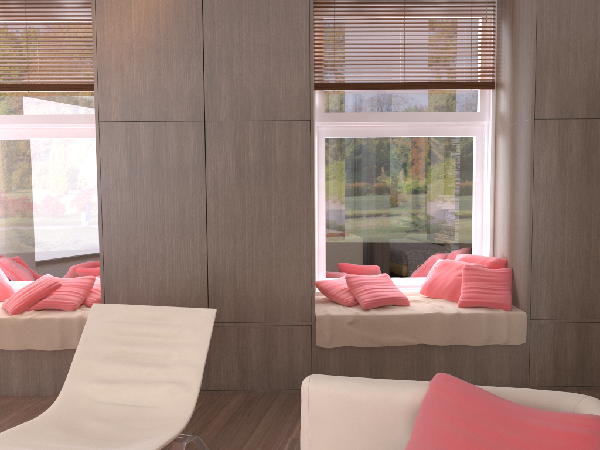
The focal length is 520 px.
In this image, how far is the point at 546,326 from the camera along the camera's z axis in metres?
3.46

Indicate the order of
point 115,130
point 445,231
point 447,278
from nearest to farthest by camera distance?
point 115,130
point 447,278
point 445,231

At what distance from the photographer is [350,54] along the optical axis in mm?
3976

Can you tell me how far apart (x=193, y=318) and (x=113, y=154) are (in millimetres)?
1370

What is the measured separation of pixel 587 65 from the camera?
335 centimetres

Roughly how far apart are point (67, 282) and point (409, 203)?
8.70 feet

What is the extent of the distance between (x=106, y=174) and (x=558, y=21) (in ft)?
10.1

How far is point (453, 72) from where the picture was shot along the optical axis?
3912 millimetres

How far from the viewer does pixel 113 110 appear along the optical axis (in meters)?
3.34

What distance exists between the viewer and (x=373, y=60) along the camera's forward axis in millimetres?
3904

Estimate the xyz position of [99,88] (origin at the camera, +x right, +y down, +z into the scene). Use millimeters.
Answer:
(-1281, -876, 3326)

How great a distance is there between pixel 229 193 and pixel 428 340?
5.34 ft

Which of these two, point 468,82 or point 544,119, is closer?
point 544,119

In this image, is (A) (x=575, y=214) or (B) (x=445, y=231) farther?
(B) (x=445, y=231)

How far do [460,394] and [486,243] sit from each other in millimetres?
2848

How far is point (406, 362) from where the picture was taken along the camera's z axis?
3.46 m

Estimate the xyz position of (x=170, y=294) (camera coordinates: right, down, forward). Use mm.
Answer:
(-849, 456, 3416)

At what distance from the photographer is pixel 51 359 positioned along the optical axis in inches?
135

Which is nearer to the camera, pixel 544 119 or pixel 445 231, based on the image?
pixel 544 119

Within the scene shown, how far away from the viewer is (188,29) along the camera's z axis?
10.8 feet

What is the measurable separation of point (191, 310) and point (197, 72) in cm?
158

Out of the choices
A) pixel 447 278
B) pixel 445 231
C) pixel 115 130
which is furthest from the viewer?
pixel 445 231

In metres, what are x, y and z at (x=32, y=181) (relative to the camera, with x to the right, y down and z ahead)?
(-2.10, -0.34, 4.07)
